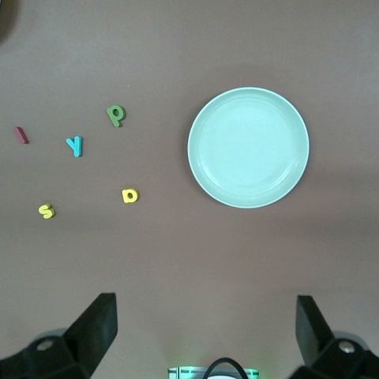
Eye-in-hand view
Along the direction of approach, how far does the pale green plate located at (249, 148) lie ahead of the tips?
The pale green plate located at (249, 148) is 36.7 centimeters ahead.
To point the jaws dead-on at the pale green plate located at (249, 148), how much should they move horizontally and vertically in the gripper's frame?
Needs 4.8 centimeters to the right and 9.0 centimeters up to point at the pale green plate located at (249, 148).
